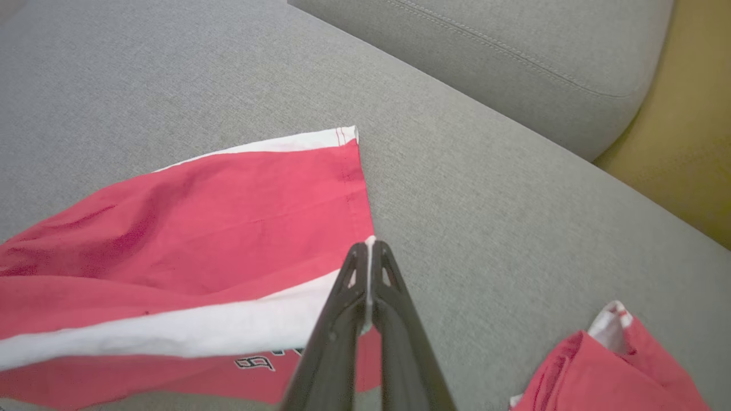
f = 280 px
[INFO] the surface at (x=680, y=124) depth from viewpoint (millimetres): 340
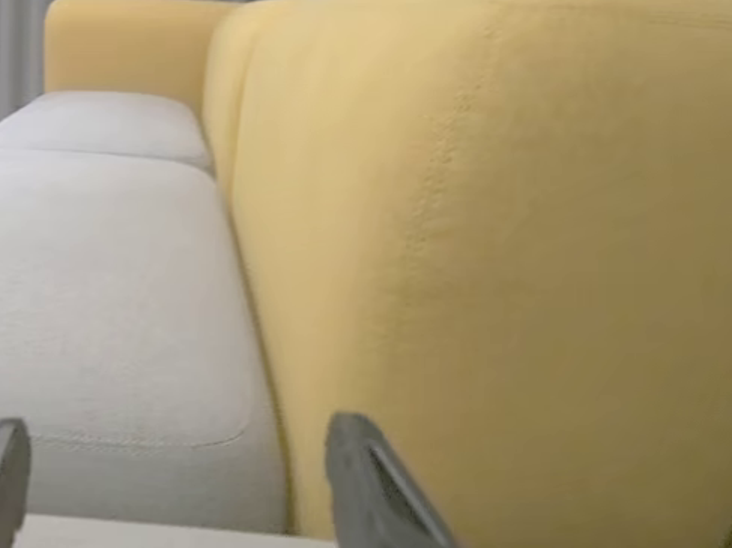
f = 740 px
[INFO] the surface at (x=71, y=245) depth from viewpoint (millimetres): 831
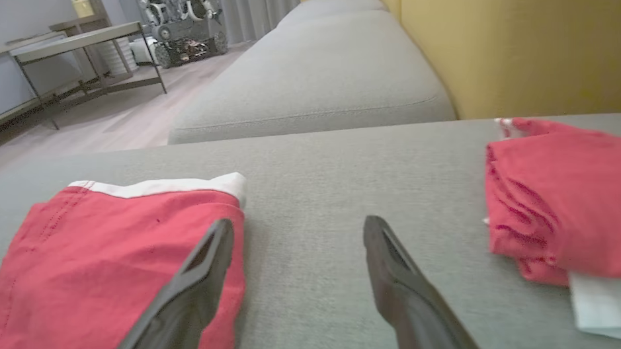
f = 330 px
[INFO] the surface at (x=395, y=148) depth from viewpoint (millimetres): 335
